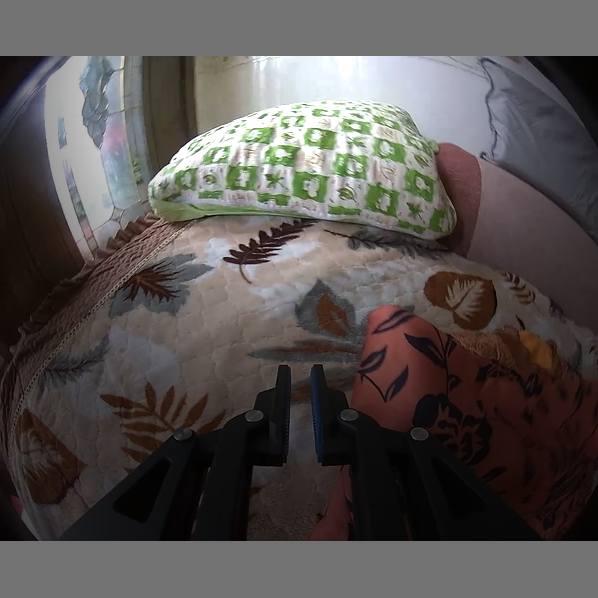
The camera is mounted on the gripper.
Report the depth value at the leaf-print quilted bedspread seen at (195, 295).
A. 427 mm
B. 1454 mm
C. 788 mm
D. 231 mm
D.

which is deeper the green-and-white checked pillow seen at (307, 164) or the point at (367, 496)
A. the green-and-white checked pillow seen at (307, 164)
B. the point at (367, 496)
A.

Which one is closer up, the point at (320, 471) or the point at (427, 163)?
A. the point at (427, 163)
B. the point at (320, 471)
B.

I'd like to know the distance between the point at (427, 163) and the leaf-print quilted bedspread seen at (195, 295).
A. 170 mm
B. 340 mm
B.

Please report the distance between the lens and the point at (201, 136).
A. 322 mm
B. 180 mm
A.

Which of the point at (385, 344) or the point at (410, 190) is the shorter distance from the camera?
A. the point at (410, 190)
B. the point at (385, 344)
B.

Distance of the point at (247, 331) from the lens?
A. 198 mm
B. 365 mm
A.

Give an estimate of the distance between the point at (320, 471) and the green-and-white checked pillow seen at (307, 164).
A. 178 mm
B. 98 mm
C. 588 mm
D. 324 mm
D.

